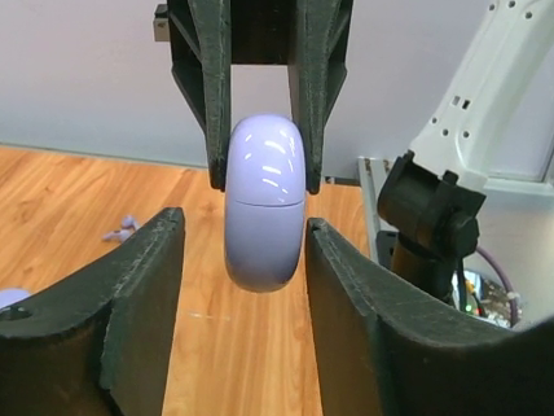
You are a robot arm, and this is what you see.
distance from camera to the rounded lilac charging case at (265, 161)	12 centimeters.
